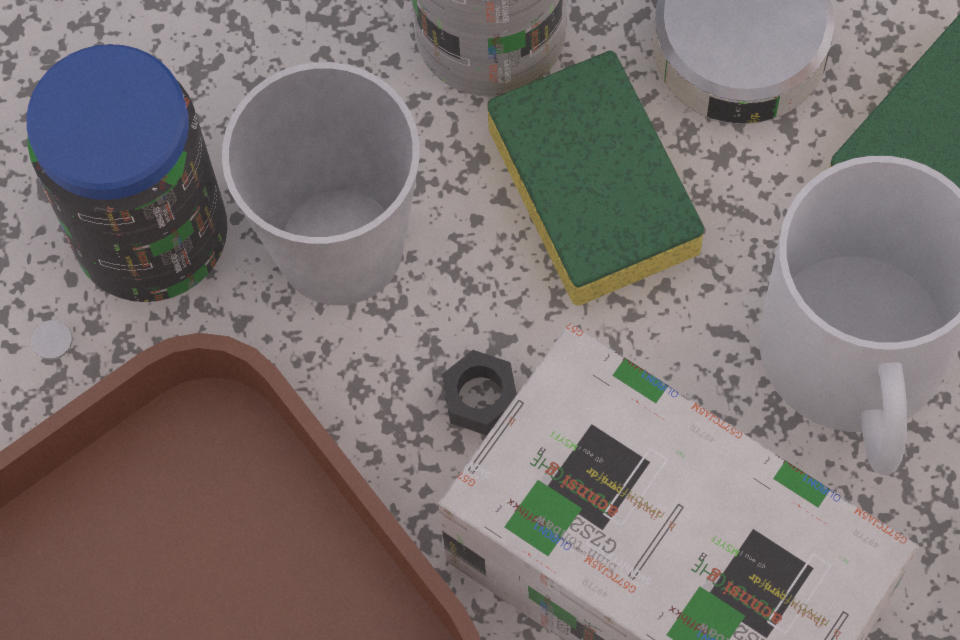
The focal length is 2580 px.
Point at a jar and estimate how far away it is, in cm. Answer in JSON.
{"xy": [127, 172], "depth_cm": 109.1}
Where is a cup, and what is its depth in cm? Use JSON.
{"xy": [325, 177], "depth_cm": 121.7}
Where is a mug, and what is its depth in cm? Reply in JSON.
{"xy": [869, 287], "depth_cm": 120.5}
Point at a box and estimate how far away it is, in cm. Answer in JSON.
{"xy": [657, 517], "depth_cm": 107.4}
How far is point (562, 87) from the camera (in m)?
1.22
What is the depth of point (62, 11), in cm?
127.0
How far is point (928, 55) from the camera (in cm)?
121.5
